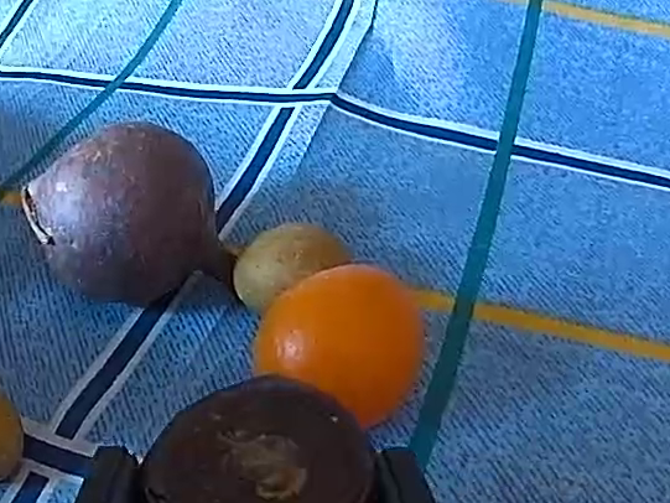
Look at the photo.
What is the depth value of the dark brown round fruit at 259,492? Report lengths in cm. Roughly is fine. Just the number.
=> 10
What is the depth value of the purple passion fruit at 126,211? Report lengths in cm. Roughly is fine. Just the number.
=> 18
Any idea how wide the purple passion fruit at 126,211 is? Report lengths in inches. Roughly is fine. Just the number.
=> 2
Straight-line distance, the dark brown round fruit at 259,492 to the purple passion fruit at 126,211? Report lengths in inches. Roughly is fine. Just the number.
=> 4
